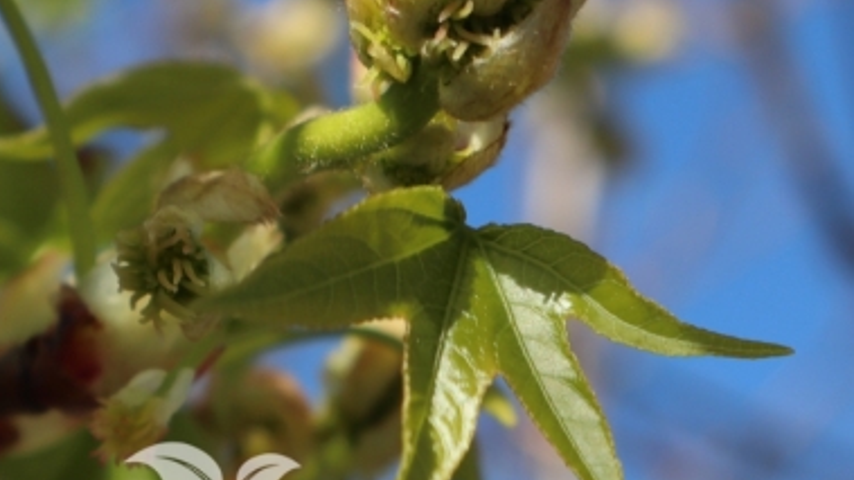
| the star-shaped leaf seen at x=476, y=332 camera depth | 13.9 centimeters |
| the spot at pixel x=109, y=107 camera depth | 18.2 centimeters |
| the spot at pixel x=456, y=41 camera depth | 13.9 centimeters |
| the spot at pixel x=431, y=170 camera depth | 14.3 centimeters |
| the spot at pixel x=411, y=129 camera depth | 14.1 centimeters |
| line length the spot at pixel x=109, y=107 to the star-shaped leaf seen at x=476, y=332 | 5.0 centimeters |
